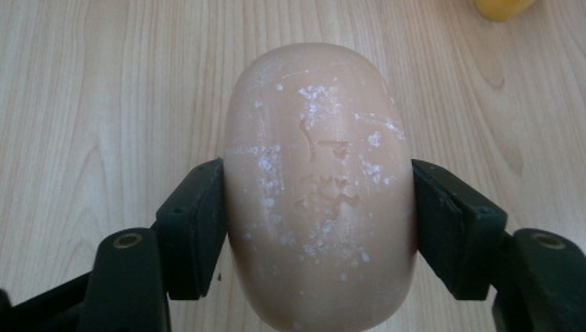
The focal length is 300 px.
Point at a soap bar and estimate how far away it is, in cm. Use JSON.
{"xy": [318, 173], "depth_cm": 6.9}
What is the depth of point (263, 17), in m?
0.173
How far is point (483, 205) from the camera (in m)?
0.066
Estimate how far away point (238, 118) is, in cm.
7.6
